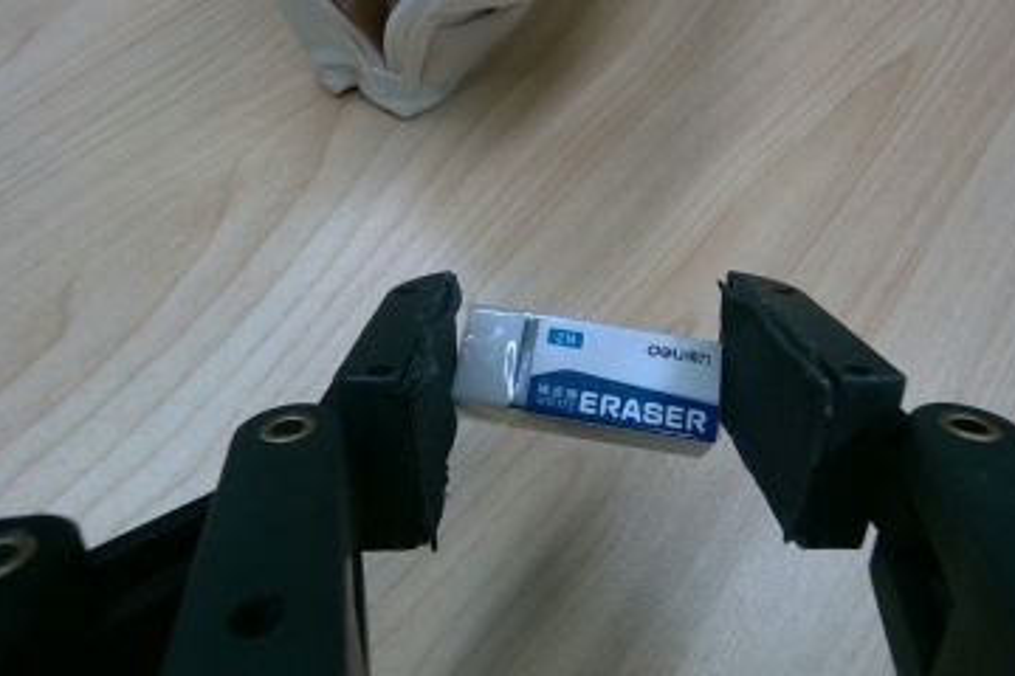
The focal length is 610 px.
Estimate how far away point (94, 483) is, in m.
0.137
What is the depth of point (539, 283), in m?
0.167
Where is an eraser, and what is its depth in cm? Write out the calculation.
Pixel: (616, 384)
Edges: (461, 359), (717, 401)
Size in pixels = √((717 - 461)² + (401 - 359)²) = 259 px
Physical size ≈ 4.4 cm
Distance = focal length × physical size / size in pixels = 610 × 4.4 / 259 = 10.4 cm
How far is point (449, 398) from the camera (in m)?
0.099
